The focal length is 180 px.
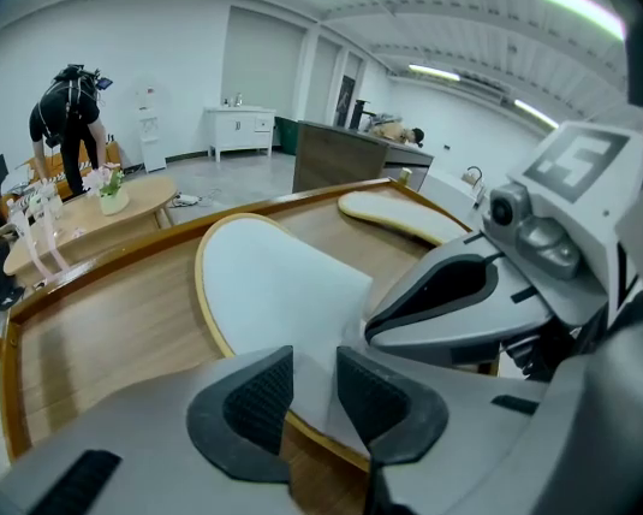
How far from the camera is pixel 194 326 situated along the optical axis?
0.344 feet

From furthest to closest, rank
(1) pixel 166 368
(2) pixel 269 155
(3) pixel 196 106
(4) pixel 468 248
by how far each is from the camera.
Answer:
(2) pixel 269 155, (3) pixel 196 106, (4) pixel 468 248, (1) pixel 166 368

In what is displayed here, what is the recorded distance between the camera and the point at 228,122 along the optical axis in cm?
204.4

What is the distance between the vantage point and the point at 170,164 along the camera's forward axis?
2.017 m

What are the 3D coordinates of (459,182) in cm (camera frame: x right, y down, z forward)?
(179.3, -97.8, 196.7)

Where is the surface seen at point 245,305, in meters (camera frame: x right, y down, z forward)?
(-0.053, 0.033, 0.118)

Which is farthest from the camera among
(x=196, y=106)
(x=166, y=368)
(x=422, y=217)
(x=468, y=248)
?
(x=196, y=106)

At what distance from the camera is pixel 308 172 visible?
2.773 ft

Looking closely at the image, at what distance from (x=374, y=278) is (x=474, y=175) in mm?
5772

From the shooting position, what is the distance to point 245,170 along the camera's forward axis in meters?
2.148

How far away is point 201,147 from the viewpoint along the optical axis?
2.301m

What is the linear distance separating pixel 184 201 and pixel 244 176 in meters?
0.881

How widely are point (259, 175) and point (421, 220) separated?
7.485 feet

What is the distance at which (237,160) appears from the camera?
241.6cm

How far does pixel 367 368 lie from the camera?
7.3 cm

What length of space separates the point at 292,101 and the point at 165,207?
352.6 cm

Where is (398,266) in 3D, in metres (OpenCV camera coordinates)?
(0.091, 0.010, 0.208)

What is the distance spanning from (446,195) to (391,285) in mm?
1909

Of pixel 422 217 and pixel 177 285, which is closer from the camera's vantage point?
pixel 177 285

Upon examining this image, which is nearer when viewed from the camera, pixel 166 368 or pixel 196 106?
pixel 166 368

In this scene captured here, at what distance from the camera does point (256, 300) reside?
122 mm

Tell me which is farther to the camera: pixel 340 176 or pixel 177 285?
pixel 340 176

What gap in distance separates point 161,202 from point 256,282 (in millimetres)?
765
